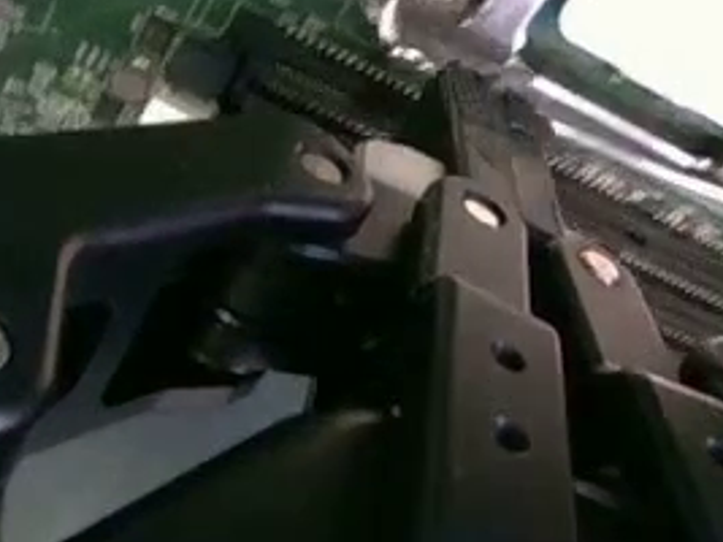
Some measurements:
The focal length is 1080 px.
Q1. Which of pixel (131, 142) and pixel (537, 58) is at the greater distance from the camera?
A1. pixel (537, 58)

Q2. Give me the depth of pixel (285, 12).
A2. 6.2 inches

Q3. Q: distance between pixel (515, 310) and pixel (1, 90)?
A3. 4.0 inches

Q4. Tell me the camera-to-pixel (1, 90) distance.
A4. 6.5 inches

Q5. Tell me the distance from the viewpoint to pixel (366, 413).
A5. 3.5 inches

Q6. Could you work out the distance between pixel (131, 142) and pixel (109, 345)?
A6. 0.7 inches

